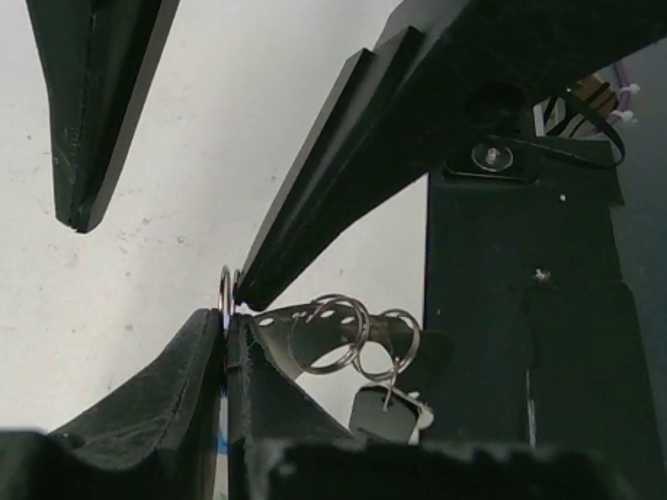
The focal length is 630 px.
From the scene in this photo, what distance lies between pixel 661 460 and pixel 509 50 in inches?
14.25

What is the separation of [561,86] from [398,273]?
1.188 ft

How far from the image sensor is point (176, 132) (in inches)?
20.57

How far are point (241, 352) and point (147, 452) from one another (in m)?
0.05

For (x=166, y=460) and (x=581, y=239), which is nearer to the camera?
(x=166, y=460)

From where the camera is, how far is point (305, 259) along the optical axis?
0.13 m

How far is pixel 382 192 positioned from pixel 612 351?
1.148ft

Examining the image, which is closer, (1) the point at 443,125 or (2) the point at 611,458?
(1) the point at 443,125

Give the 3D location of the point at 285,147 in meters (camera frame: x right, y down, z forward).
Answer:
(-0.041, -0.084, 0.515)

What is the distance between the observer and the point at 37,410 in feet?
1.24

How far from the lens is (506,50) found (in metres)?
0.08

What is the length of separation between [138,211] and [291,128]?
14.6 cm

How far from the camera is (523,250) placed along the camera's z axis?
0.46 meters

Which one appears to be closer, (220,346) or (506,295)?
(220,346)

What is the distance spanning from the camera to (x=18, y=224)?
462 mm

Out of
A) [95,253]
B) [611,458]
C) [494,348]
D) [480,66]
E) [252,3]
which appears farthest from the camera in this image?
[252,3]

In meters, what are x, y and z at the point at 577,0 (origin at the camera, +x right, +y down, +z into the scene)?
(0.027, -0.028, 0.074)

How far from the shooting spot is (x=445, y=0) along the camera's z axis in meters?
0.09

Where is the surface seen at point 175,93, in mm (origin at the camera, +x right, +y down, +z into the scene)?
(-143, -140, 552)

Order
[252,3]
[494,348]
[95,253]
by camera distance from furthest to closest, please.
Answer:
[252,3] > [95,253] > [494,348]

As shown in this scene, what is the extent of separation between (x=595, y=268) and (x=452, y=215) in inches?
3.92

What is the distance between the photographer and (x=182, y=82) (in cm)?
56.1

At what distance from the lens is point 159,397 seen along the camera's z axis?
3.47 inches
